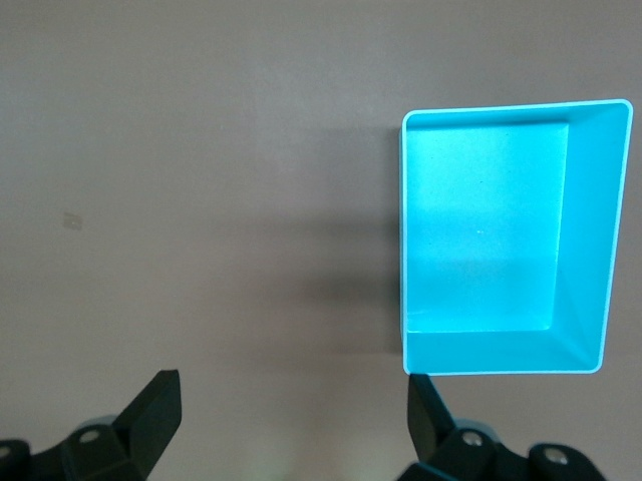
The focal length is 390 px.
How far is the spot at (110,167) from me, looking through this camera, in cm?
55.4 cm
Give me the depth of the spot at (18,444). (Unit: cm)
12.9 cm
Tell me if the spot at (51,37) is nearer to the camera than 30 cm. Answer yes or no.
no
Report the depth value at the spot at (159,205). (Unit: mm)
562 mm
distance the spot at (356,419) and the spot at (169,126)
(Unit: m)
0.527 m
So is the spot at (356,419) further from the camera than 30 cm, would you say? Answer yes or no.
yes
